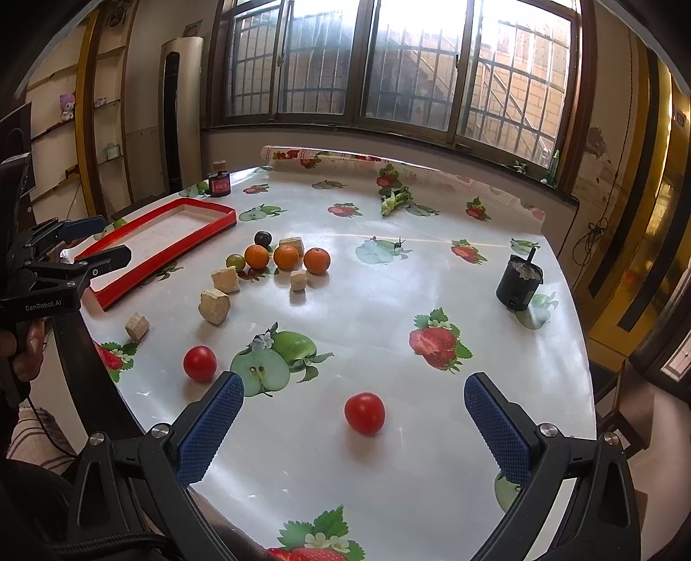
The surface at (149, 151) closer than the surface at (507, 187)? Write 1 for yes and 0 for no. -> 0
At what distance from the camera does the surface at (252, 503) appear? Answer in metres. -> 0.139 metres
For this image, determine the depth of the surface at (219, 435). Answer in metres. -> 0.079 metres
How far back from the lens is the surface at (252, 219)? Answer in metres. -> 0.487 metres
